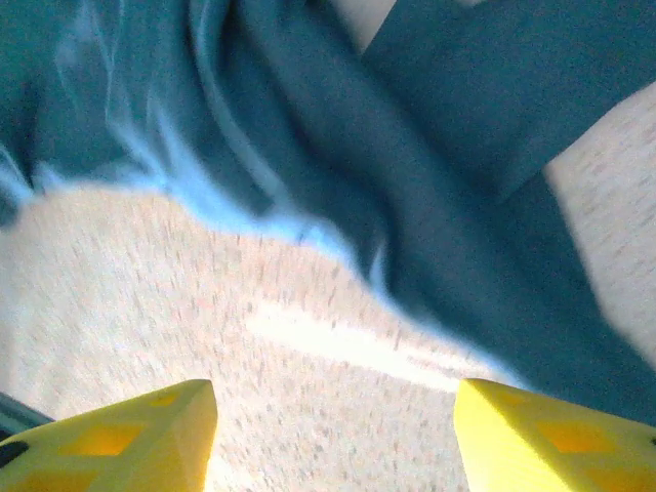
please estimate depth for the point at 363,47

21.1 centimetres

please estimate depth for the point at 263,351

28.1 centimetres

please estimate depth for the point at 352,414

26.4 centimetres

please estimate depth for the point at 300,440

28.5 centimetres

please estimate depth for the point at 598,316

19.4 centimetres

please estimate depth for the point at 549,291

19.5 centimetres

